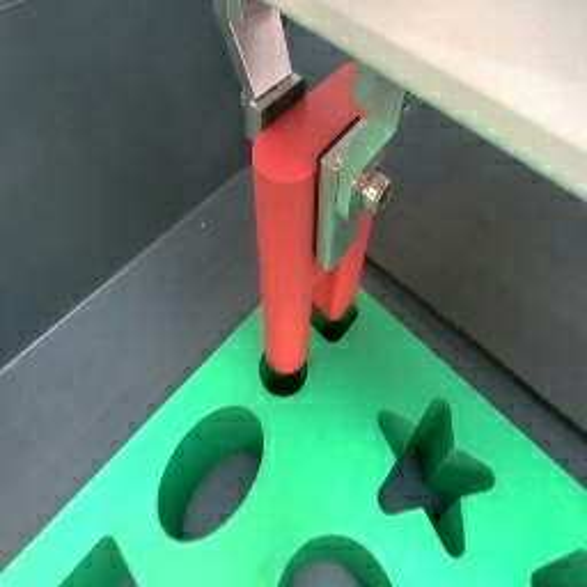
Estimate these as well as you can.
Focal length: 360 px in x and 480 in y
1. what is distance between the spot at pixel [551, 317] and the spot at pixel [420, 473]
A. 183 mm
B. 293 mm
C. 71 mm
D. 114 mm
D.
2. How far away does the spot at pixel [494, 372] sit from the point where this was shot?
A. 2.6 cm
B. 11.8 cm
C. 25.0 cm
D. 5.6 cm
C.
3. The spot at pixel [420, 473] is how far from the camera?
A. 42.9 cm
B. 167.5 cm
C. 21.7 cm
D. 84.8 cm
C.
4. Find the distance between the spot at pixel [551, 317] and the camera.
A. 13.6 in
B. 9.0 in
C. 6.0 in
B.
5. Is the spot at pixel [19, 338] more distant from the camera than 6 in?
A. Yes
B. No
A.
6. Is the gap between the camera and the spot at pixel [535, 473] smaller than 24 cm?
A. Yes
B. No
A.
